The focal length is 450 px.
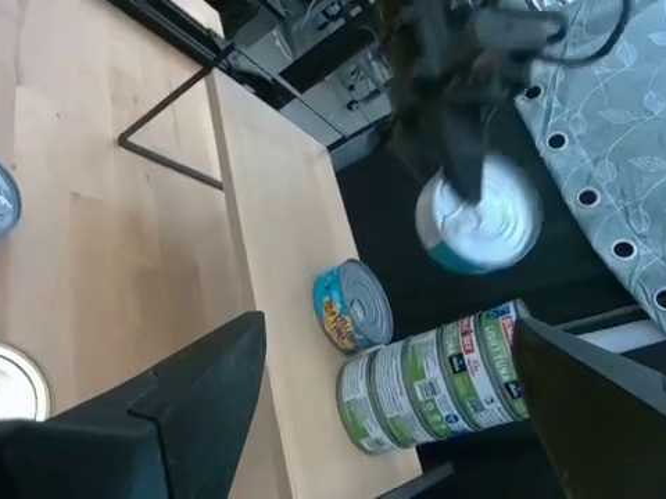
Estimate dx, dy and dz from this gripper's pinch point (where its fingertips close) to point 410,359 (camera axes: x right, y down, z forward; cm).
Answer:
(4.4, 6.5, 23.0)

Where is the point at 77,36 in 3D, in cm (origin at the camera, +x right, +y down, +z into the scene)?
(-28.7, -23.9, 51.0)

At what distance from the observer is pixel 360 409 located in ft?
1.151

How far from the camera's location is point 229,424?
0.083 m

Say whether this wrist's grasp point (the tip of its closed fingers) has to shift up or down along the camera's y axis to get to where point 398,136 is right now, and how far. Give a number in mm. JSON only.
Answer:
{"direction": "up", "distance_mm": 111}

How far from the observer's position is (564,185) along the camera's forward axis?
1.144 m

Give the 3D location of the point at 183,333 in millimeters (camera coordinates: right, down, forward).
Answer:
(-151, 85, 459)

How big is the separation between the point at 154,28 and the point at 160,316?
0.430 metres

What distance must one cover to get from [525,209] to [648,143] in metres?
0.971

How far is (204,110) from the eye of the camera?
2.176 ft

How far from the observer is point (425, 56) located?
32.4 cm

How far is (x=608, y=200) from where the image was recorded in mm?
1079

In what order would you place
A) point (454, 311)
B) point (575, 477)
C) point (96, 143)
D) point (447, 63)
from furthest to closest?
1. point (454, 311)
2. point (96, 143)
3. point (447, 63)
4. point (575, 477)

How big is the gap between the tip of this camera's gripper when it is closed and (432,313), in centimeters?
128.5

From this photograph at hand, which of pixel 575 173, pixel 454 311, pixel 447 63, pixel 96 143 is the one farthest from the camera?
pixel 454 311

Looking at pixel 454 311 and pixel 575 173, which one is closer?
pixel 575 173

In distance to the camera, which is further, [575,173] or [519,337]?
[575,173]

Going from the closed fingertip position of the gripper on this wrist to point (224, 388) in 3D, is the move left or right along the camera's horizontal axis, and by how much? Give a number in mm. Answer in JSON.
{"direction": "left", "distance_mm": 34}

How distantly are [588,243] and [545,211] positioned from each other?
137mm

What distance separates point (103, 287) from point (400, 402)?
0.277 metres

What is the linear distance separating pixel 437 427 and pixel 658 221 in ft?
3.238

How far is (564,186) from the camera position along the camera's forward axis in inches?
45.02

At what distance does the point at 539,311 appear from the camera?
1.172 metres

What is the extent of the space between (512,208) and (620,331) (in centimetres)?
90.8

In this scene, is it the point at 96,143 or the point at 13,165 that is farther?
the point at 96,143

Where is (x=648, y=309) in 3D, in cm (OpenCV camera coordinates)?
(71.9, 13.7, 98.4)

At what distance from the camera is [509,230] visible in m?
0.336
